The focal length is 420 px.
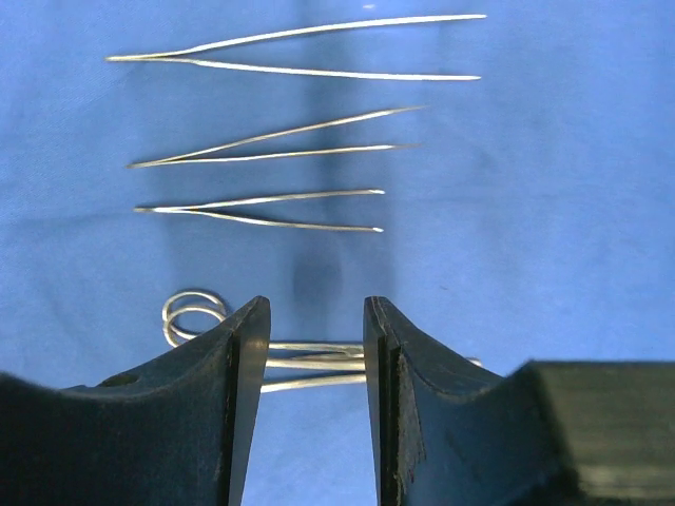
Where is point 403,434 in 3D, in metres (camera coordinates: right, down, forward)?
(0.013, 0.034, 0.079)

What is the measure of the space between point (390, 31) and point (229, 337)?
0.12 metres

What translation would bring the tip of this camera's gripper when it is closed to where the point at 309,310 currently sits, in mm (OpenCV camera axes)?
(-4, 7, 33)

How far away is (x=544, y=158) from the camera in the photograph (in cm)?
16.2

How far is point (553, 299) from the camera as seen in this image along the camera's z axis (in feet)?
0.58

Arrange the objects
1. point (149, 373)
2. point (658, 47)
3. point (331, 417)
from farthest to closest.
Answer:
point (331, 417) > point (658, 47) > point (149, 373)

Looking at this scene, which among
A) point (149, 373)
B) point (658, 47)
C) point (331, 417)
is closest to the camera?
point (149, 373)

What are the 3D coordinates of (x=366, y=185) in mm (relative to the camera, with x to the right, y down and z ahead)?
(11, -29, 167)

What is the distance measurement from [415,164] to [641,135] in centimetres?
8.8

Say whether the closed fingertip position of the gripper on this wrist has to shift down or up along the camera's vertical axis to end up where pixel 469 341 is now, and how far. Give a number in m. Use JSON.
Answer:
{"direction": "down", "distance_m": 0.021}

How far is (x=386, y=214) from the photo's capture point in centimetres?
17.0

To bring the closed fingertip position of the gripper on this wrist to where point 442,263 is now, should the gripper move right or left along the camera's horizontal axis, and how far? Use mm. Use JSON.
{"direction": "right", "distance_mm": 52}

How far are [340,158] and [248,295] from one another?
7.1 centimetres

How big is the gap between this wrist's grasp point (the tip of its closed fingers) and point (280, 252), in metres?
0.04

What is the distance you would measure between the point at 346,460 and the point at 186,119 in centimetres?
17.1

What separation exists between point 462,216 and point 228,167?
9.7cm

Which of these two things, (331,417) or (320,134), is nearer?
(320,134)

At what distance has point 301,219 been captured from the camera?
0.17 m

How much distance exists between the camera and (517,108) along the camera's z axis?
0.516 ft

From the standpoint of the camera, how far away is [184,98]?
0.523 ft

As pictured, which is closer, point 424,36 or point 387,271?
point 424,36

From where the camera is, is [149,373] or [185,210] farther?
[185,210]

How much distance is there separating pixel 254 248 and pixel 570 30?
0.15 m

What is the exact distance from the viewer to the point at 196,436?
7.4 centimetres

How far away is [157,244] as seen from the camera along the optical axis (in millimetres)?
176

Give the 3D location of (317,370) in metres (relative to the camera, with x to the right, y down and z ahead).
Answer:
(-0.009, 0.052, 0.190)

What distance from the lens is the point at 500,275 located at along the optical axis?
175mm
